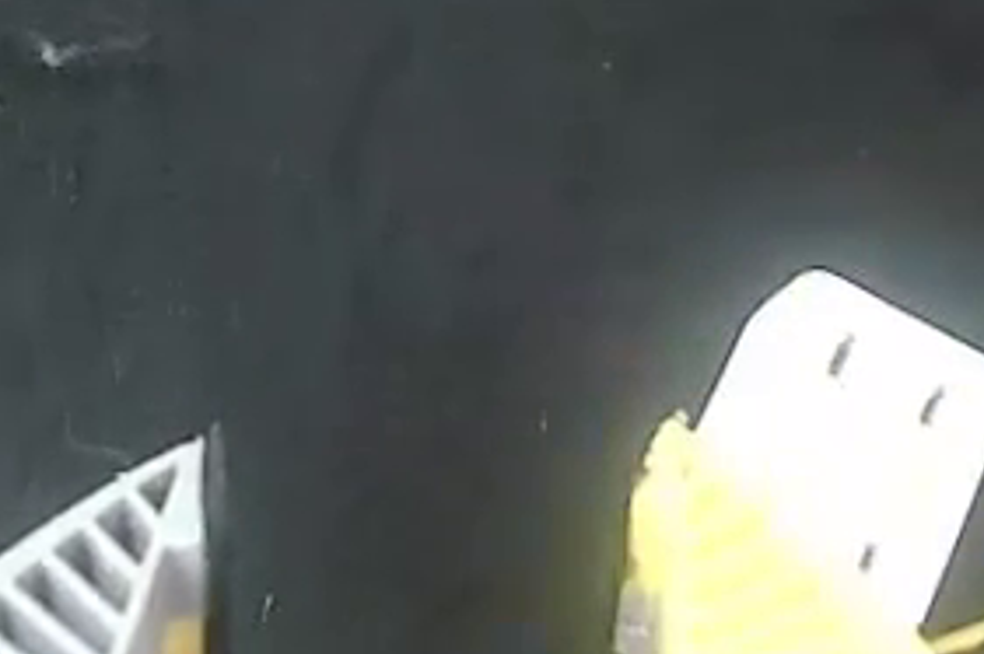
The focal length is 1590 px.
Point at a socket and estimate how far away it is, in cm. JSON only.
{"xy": [856, 424], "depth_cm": 18.3}
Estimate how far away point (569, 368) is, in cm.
20.3
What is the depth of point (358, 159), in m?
0.212
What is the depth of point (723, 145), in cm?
21.9
